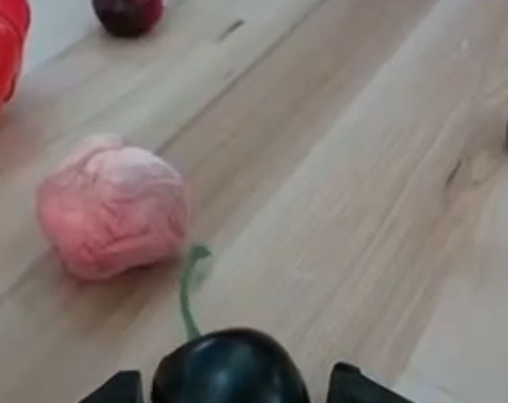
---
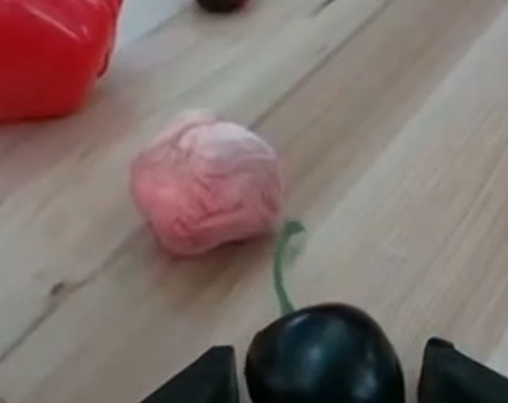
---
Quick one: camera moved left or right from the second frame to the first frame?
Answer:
right
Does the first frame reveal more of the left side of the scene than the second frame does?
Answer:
no
